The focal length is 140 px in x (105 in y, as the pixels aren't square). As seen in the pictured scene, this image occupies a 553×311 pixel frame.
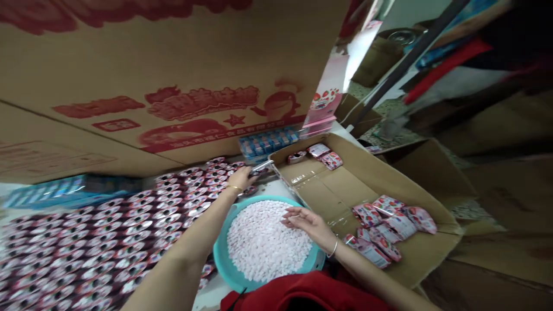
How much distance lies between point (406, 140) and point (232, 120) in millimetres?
1832

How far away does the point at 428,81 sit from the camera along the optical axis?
942mm

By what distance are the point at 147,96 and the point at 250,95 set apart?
0.655 ft

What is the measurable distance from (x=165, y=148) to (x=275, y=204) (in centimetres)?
44.7

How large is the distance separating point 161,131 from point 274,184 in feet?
1.484

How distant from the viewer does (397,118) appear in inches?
45.61

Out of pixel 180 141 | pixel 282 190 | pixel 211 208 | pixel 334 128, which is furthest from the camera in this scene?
pixel 334 128

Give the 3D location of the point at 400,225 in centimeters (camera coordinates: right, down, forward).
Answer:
(39.2, 29.1, 42.2)

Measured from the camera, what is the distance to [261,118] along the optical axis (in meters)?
0.412

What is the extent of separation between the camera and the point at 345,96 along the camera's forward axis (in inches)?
45.48

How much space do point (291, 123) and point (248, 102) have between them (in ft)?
0.697

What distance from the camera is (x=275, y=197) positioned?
474 mm

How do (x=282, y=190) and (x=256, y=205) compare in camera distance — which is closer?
(x=256, y=205)

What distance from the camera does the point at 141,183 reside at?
2.108ft

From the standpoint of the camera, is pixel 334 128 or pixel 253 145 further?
pixel 334 128

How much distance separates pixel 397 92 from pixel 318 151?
0.407 meters

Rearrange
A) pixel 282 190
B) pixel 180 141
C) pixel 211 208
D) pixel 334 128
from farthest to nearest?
pixel 334 128, pixel 282 190, pixel 180 141, pixel 211 208

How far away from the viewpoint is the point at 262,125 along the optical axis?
46.3 centimetres

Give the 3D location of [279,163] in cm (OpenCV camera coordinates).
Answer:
(2.1, 5.0, 62.2)

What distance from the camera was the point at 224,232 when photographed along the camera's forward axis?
1.389 ft

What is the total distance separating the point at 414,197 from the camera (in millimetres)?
445

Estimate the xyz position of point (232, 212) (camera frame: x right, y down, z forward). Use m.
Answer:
(-0.136, 0.247, 0.440)

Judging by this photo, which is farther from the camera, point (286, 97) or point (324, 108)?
point (324, 108)
